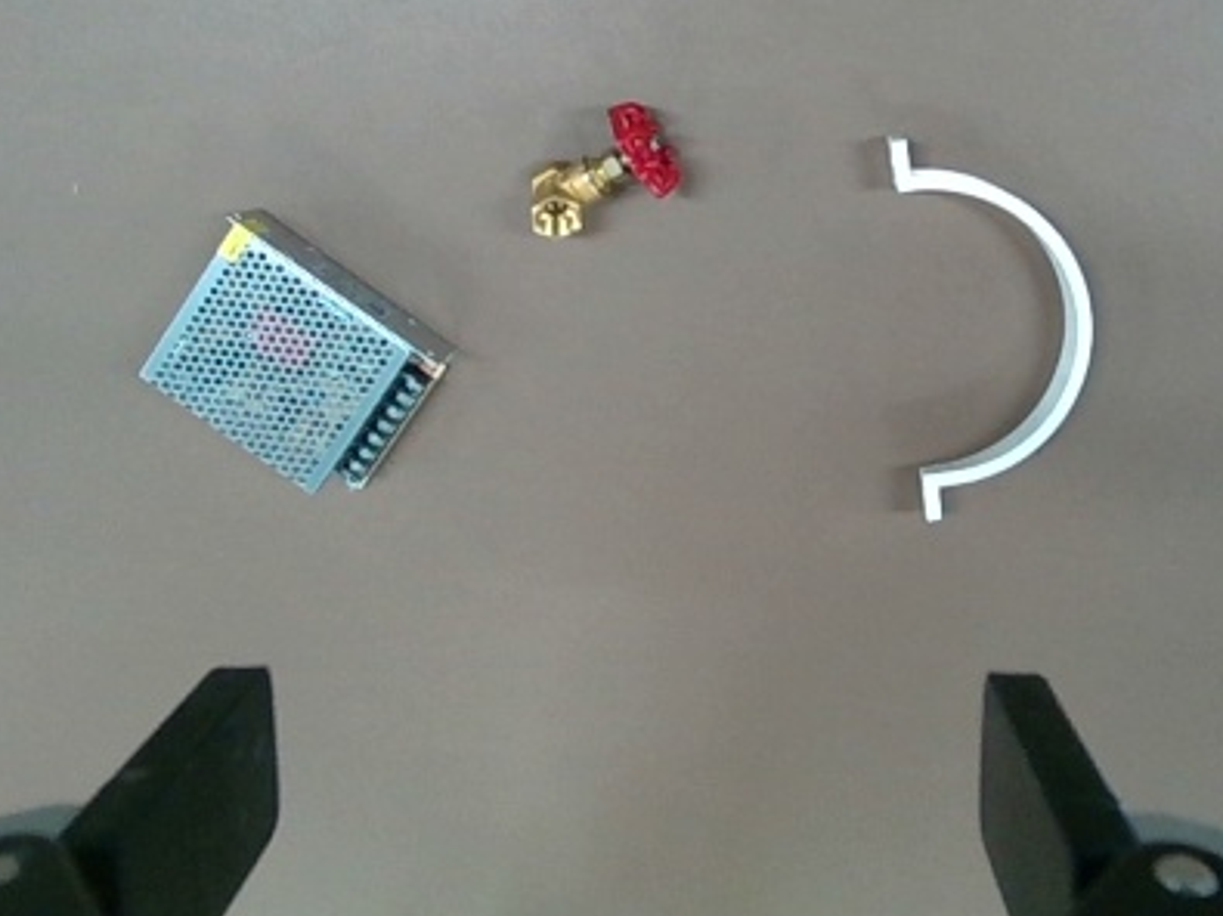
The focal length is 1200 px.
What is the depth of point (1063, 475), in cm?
63.9
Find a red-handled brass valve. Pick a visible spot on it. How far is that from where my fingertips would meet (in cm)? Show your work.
Where the fingertips would meet: pixel (628, 739), depth ≈ 16.4 cm
Red-handled brass valve: pixel (565, 187), depth ≈ 59.6 cm
Ahead = object depth − fingertip depth = 59.6 − 16.4 = 43.2 cm
Right of the fingertips ≈ -5.8 cm
Down from the fingertips ≈ -11.1 cm
Distance = √(ahead² + right² + down²) = √(43.2² + (-5.8)² + (-11.1)²) = 45.0 cm
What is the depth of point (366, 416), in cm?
62.8
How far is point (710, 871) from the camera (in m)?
0.691
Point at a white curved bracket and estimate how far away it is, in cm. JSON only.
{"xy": [1075, 351], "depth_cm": 60.4}
